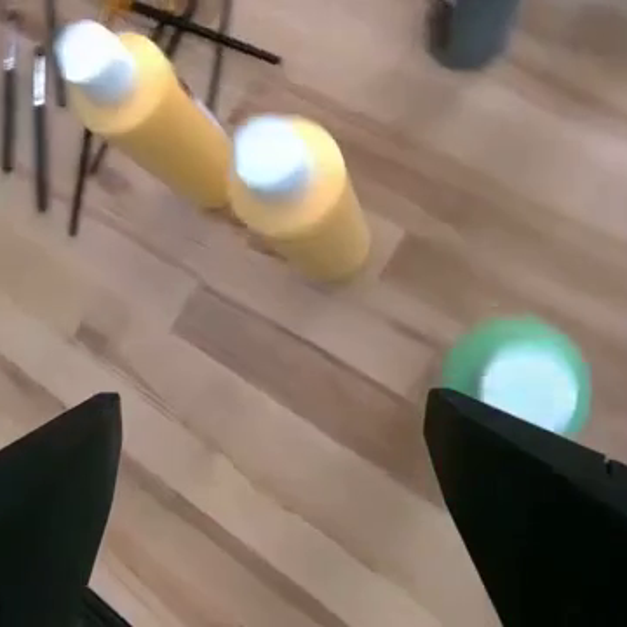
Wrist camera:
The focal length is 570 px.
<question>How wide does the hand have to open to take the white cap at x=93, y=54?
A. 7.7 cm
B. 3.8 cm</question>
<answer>B. 3.8 cm</answer>
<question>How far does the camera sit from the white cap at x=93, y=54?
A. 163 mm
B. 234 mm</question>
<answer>B. 234 mm</answer>
